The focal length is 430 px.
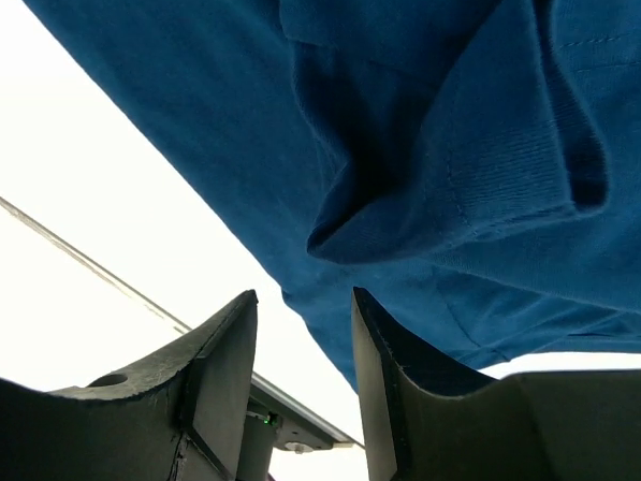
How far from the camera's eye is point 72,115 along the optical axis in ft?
0.560

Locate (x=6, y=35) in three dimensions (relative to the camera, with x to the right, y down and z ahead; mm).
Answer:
(-110, -72, 148)

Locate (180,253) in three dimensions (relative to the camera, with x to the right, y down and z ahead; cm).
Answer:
(-7.7, 0.7, 23.2)

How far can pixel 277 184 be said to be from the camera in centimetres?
16.7

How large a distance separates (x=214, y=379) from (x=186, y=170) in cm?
10.4

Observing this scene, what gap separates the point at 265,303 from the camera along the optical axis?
0.841ft

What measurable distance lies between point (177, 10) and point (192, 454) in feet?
0.387

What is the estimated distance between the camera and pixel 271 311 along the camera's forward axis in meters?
0.263

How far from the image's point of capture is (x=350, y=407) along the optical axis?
367 millimetres

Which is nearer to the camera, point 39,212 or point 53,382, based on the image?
point 39,212

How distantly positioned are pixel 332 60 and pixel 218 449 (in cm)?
10.5

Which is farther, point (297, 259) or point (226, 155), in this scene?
point (297, 259)

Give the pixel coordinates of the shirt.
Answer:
(403,111)

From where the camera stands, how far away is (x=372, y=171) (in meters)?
0.139

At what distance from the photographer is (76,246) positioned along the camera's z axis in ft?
0.803

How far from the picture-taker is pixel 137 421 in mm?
52

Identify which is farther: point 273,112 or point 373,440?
point 273,112

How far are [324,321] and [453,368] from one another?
14.7cm
